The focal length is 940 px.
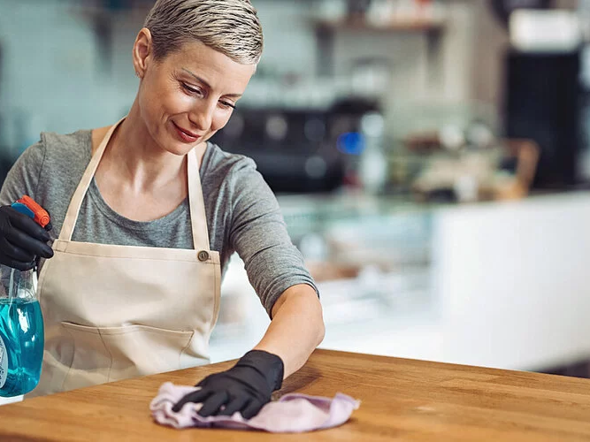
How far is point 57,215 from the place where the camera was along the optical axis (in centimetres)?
169

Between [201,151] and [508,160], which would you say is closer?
[201,151]

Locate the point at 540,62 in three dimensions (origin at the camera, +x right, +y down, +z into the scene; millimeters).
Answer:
(1343, -871, 5144)

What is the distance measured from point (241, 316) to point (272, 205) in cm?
143

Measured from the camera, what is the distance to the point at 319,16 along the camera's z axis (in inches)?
220

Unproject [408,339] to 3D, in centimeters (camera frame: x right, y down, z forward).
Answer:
(45, 47, 373)

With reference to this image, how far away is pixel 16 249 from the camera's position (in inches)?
57.1

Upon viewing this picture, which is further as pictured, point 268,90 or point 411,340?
point 268,90

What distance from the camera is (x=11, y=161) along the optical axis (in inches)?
169

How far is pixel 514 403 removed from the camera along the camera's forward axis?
1.33 metres

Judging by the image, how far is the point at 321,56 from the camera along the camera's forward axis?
19.0 feet

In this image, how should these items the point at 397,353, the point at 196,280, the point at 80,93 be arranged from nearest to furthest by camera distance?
the point at 196,280 → the point at 397,353 → the point at 80,93

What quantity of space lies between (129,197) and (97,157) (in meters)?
0.09

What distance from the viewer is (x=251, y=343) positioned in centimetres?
310

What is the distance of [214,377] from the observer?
1262 mm

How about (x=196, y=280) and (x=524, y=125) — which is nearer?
(x=196, y=280)

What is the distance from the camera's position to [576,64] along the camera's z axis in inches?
197

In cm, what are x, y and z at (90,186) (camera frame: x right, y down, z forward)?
(-37, -6, 171)

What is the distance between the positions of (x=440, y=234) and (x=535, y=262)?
74 cm

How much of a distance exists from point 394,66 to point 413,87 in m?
0.17

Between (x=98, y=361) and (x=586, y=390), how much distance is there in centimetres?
84

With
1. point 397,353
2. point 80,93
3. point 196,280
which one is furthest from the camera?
point 80,93

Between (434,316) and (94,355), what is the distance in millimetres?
2392
